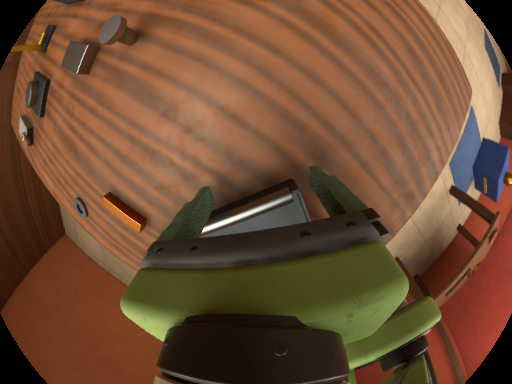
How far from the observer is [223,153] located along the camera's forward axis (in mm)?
193

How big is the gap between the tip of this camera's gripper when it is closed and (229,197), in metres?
0.051

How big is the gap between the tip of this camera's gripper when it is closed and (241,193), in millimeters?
37

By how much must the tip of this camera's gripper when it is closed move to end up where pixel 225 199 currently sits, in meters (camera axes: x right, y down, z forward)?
(-0.044, 0.016, 0.032)

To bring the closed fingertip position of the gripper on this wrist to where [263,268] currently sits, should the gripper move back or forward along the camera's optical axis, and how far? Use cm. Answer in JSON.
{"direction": "back", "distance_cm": 13.1}

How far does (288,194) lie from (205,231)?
0.322ft

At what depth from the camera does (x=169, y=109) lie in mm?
170

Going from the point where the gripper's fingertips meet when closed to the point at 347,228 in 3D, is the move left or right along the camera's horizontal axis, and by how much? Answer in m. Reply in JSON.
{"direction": "right", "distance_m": 0.033}

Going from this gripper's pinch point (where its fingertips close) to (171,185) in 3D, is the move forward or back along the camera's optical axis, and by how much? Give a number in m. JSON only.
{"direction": "forward", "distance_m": 0.026}

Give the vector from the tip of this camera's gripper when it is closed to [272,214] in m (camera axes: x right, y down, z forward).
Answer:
(0.017, 0.036, 0.035)

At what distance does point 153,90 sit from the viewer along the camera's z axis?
15.8 cm

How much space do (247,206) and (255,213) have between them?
0.011 m

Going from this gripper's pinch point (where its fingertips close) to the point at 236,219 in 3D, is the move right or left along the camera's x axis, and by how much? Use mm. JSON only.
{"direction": "left", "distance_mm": 24}

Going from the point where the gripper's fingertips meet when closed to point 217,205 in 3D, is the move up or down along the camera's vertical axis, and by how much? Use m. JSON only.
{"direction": "down", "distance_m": 0.024}

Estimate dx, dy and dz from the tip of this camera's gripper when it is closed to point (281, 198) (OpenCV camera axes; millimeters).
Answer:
(20, 13, -25)

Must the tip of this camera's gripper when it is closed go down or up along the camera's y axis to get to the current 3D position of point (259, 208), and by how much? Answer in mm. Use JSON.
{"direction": "down", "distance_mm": 23}

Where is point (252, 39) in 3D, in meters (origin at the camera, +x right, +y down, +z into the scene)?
(-0.004, -0.167, 0.135)

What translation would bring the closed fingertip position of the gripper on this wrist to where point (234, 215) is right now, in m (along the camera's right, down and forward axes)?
(-0.026, 0.030, -0.014)

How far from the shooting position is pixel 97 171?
0.204m
